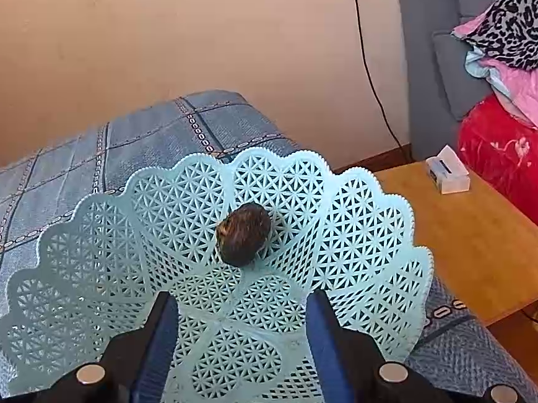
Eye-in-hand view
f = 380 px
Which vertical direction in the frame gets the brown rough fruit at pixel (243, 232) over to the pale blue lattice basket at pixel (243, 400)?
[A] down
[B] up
A
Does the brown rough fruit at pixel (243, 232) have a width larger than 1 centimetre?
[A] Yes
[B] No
A
